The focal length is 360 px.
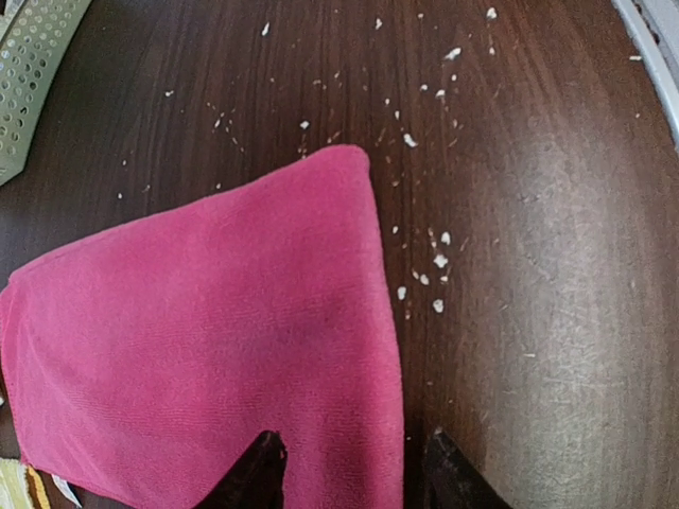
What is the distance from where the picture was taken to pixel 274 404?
0.392 feet

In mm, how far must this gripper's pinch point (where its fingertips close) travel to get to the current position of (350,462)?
19

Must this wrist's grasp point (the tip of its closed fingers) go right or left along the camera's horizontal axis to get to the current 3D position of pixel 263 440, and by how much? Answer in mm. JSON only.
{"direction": "left", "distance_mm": 23}

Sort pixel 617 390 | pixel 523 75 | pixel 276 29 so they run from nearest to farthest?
pixel 617 390 → pixel 523 75 → pixel 276 29

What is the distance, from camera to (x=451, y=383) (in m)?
0.110

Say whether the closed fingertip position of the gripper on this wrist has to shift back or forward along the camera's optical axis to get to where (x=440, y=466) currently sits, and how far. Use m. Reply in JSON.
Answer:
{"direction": "back", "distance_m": 0.017}

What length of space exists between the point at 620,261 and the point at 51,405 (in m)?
0.293

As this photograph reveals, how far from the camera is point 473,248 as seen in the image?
0.378ft

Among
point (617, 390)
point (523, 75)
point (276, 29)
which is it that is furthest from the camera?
point (276, 29)

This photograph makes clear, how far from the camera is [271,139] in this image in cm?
14.7

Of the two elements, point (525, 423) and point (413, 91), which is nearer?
point (525, 423)

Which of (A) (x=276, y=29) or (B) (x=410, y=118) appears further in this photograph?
(A) (x=276, y=29)

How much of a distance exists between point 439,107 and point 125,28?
0.287m

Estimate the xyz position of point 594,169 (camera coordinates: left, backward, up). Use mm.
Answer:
(-89, -105, 35)

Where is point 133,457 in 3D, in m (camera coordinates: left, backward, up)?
(0.104, -0.133, -0.093)

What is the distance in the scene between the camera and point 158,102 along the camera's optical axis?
17.9cm

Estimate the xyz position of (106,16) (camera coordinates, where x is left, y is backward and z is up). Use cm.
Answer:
(24.9, -24.6, 25.6)

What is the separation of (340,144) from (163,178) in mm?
96

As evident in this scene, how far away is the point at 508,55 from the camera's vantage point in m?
0.121

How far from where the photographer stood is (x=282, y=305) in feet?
0.399

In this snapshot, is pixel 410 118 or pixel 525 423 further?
pixel 410 118

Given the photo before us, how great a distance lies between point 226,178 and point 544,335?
0.466 ft

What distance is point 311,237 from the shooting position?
0.408 feet

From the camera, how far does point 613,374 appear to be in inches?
3.69

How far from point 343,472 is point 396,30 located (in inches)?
7.14

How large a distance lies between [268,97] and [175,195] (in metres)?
0.066

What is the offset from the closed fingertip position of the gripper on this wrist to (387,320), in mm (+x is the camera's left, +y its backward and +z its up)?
(-12, -21, 35)
